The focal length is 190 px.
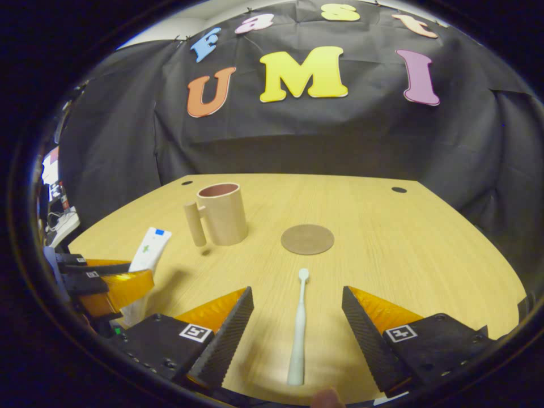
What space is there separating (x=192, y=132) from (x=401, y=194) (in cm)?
94.3

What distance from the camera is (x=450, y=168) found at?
16.94 inches

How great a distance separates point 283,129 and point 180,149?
1.934 feet

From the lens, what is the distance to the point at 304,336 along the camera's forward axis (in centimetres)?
13.1

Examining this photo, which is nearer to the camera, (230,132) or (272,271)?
(272,271)

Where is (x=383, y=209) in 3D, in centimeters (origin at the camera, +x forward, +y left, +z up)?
(35.9, -25.4, -1.3)

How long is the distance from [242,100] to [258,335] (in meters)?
0.838

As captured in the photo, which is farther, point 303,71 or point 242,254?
point 303,71

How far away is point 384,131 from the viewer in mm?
503

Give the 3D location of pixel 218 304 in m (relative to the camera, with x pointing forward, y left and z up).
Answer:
(0.111, 0.043, -0.082)

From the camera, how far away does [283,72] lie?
55.7 cm

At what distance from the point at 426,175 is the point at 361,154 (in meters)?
0.288

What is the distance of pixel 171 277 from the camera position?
0.222 m

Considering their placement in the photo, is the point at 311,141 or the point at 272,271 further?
the point at 311,141

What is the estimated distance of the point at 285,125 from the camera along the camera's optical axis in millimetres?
632

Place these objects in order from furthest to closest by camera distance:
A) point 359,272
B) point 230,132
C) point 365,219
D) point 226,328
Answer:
point 230,132 > point 365,219 > point 359,272 > point 226,328

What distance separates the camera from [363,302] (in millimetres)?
100

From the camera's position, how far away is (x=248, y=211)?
0.413 meters

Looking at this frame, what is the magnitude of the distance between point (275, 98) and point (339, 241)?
643 millimetres

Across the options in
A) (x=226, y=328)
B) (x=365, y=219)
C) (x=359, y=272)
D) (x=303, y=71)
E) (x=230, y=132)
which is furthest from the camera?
(x=230, y=132)

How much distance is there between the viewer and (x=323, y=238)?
0.284 metres

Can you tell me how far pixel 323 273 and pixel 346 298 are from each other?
0.092 m

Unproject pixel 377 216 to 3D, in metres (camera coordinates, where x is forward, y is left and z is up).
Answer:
(0.334, -0.218, -0.028)
